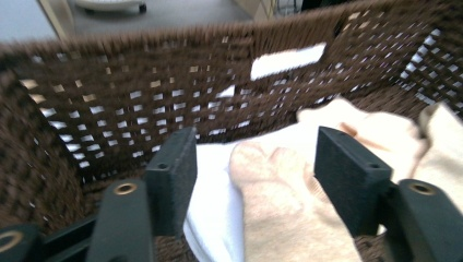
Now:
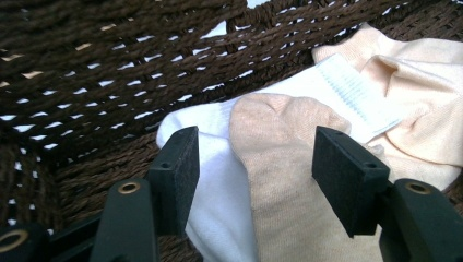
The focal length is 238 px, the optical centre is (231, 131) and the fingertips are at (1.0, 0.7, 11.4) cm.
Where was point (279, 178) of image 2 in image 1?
[265, 203]
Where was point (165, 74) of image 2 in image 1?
[185, 120]
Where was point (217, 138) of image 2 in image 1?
[220, 171]
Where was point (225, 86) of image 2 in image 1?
[226, 132]
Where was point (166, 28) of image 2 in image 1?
[193, 88]
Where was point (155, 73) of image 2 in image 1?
[178, 118]
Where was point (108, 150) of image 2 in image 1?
[127, 173]
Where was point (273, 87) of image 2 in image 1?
[264, 137]
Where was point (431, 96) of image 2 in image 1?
[381, 154]
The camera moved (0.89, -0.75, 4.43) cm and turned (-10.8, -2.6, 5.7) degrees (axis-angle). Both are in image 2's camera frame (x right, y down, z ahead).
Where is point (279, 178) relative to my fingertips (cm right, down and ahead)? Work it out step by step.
In image 1: (265, 203)
Lens distortion: small
Without the rotation = (265, 203) rotated by (10.8, 2.6, -5.7) degrees = (279, 152)
Parallax in y = 152 - 178 = -26 px
Pixels from centre = 152 - 131 = 21 px
Depth = (focal length × move down - pixels from centre × move ahead) / parallax = (238 × (-0.75) - 21 × 4.43) / (-26) = (-178.5 - 93.03) / (-26) = -271.53 / (-26) = 10.4 cm
Right of the camera = (x - centre x) × depth / focal length = (279 - 231) × 10.4 / 238 = 2.1 cm
Down from the camera = (y - centre y) × depth / focal length = (178 - 131) × 10.4 / 238 = 2.1 cm
From the fingertips = (right, down, depth) - fingertips = (2.1, 2.1, 10.4) - (1.0, 0.7, 11.4) = (1.1, 1.4, -1.0) cm
If I closed now, would that point be between the fingertips? yes
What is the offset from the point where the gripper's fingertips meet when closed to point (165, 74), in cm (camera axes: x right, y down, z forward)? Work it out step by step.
In image 1: (185, 120)
Lens distortion: small
Without the rotation = (185, 120) rotated by (10.8, 2.6, -5.7) degrees = (192, 79)
Parallax in x = 192 - 165 = 27 px
Pixels from centre = 192 - 231 = -39 px
Depth = (focal length × move right - pixels from centre × move ahead) / parallax = (238 × 0.89 - (-39) × 4.43) / 27 = (211.82 - (-172.77)) / 27 = 384.59 / 27 = 14.2 cm
Right of the camera = (x - centre x) × depth / focal length = (165 - 231) × 14.2 / 238 = -3.9 cm
Down from the camera = (y - centre y) × depth / focal length = (74 - 131) × 14.2 / 238 = -3.4 cm
From the fingertips = (right, down, depth) - fingertips = (-3.9, -3.4, 14.2) - (1.0, 0.7, 11.4) = (-4.9, -4.1, 2.8) cm
If I closed now, would that point be between the fingertips? no
